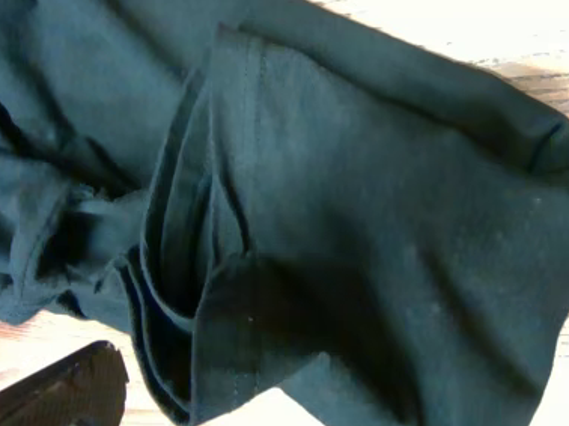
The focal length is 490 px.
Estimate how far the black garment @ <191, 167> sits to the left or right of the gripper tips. 0.075 m left.
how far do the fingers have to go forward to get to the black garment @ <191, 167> About 0.136 m.
